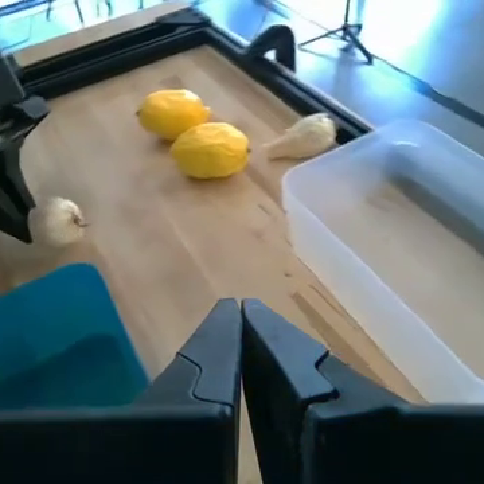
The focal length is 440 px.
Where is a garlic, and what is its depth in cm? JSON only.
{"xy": [305, 140], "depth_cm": 39.5}
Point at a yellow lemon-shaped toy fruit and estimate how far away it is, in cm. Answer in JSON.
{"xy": [210, 149], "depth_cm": 38.1}
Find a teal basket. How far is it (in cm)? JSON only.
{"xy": [30, 354], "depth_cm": 29.7}
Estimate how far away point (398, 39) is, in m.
2.30
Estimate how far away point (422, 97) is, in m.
1.94
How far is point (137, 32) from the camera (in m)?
0.60
